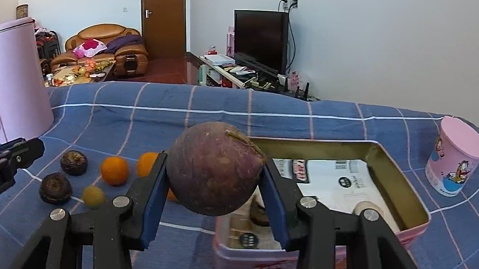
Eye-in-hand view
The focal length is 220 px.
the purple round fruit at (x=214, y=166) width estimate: 43 millimeters
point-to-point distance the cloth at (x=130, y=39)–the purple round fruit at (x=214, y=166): 3624 millimeters
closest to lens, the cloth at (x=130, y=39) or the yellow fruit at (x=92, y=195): The yellow fruit
